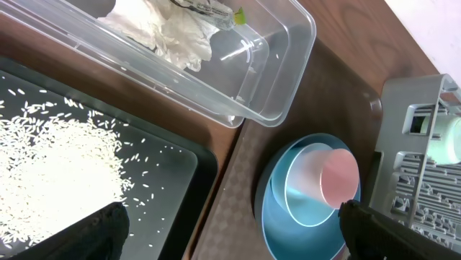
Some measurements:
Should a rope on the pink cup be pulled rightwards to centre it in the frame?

no

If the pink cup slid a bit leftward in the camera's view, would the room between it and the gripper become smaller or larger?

smaller

